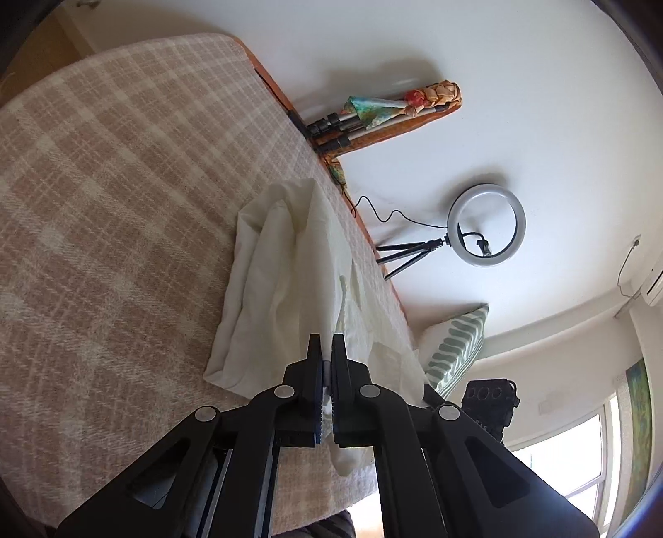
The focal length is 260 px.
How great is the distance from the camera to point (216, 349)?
145 mm

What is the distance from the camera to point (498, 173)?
518 millimetres

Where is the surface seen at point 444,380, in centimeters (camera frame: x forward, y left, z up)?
(99.5, -53.9, -48.6)

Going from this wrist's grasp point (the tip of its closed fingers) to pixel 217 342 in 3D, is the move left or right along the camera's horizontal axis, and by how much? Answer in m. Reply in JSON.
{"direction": "left", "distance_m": 0.069}

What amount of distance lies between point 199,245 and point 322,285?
9.1 centimetres

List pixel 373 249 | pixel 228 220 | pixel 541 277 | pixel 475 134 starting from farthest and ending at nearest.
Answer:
1. pixel 541 277
2. pixel 373 249
3. pixel 475 134
4. pixel 228 220

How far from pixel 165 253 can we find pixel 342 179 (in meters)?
0.469

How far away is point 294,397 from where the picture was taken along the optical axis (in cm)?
7.9

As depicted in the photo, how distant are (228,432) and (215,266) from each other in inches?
5.03

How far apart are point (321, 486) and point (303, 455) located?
0.056 m

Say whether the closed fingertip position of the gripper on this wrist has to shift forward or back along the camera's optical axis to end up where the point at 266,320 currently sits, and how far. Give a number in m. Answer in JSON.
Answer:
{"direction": "forward", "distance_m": 0.027}

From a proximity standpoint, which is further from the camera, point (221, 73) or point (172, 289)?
point (221, 73)

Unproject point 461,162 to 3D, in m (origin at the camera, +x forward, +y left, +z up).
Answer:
(0.517, -0.331, 0.273)

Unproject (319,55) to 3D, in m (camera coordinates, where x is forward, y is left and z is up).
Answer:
(0.359, 0.013, 0.426)

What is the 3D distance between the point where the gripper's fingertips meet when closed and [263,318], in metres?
0.049

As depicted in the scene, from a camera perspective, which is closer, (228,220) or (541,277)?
(228,220)

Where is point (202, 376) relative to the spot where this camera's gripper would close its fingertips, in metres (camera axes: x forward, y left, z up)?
(0.002, 0.075, -0.028)

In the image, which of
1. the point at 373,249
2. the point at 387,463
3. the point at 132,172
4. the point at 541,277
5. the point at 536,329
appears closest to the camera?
the point at 387,463

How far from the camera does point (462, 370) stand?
119.7cm

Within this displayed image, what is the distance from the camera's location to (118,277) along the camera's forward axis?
102 mm

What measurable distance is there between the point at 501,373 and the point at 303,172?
1843 millimetres

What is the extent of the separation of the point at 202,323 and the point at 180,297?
0.88 inches

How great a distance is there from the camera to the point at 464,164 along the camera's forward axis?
518 mm

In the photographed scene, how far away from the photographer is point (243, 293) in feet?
0.548

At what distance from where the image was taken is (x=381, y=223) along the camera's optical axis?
695 mm

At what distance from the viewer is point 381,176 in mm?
578

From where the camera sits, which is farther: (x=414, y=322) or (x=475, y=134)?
(x=414, y=322)
